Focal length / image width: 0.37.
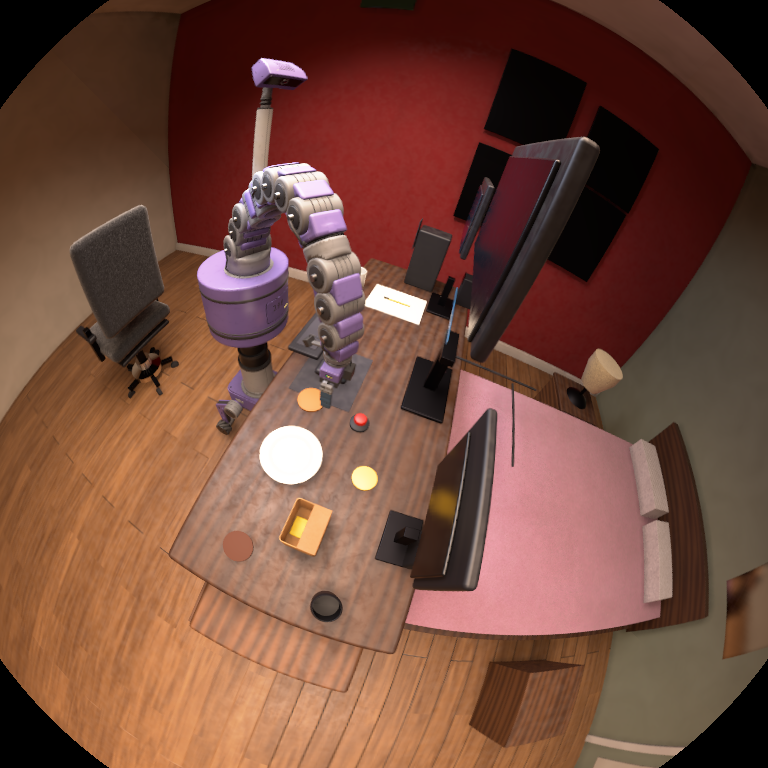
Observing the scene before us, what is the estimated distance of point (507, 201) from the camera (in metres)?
0.538

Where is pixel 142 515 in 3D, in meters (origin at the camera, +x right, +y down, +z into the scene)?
(-1.382, 0.753, 1.089)

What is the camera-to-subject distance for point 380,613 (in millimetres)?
596

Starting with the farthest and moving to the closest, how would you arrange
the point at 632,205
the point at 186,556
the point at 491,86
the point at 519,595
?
1. the point at 632,205
2. the point at 491,86
3. the point at 519,595
4. the point at 186,556

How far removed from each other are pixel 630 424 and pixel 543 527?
5.934 feet

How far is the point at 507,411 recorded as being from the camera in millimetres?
1487

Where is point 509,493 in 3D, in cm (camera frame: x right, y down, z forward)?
(58.3, 50.9, 116.8)

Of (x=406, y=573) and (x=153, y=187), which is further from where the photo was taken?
(x=153, y=187)

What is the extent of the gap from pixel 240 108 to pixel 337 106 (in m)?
0.997

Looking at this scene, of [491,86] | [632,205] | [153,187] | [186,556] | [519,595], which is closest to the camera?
[186,556]

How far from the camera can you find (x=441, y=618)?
780 millimetres

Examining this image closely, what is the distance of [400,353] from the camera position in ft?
4.050

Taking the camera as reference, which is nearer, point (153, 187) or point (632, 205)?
point (632, 205)

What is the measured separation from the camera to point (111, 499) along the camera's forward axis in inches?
41.58

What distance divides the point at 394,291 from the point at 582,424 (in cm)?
148.9

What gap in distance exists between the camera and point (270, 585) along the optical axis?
1.918ft

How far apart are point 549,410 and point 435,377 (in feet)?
3.305

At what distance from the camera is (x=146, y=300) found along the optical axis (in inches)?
45.25

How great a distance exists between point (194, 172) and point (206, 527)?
3395 millimetres

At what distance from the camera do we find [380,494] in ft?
2.714

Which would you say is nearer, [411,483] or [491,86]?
[411,483]

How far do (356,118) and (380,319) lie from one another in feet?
5.637

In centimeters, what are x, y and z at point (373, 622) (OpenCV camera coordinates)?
(-2.8, 64.0, 57.6)
